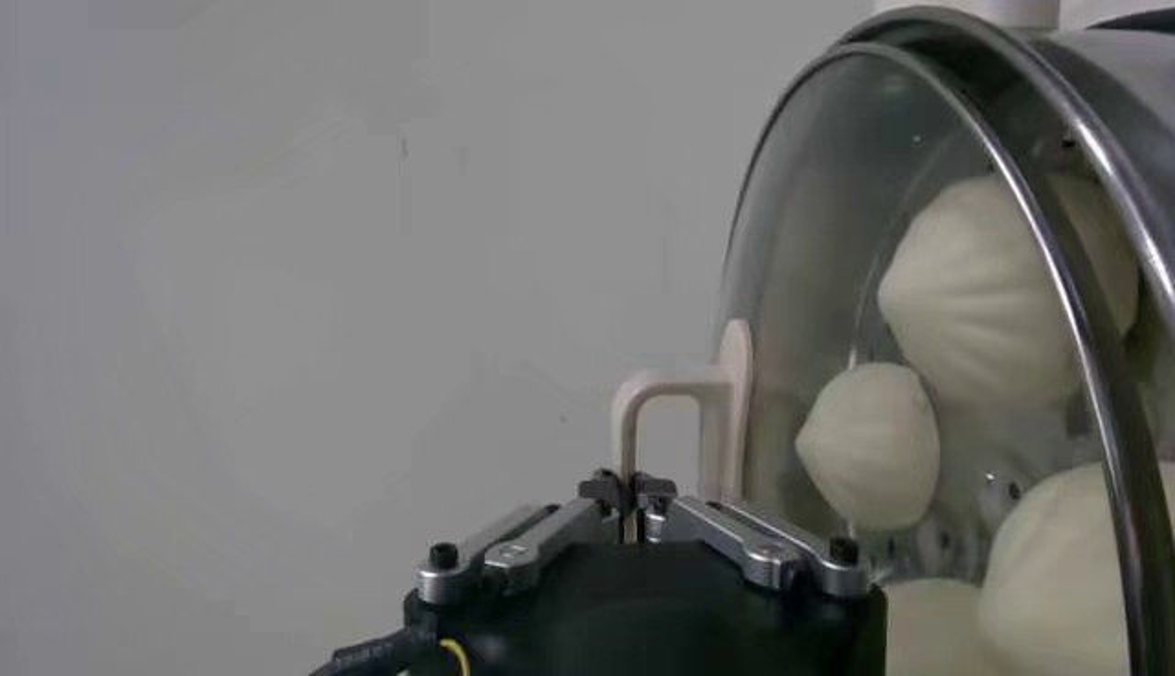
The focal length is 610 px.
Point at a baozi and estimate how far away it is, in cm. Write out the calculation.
Location: (867, 441)
Edges: (838, 375), (912, 523)
Size in the image = √((912 - 838)² + (523 - 375)²) = 165 px
Real size ≈ 7.1 cm
Depth = focal length × real size / size in the image = 610 × 7.1 / 165 = 26.2 cm
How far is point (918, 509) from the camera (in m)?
0.255
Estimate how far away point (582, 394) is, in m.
0.525
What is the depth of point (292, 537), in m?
0.541
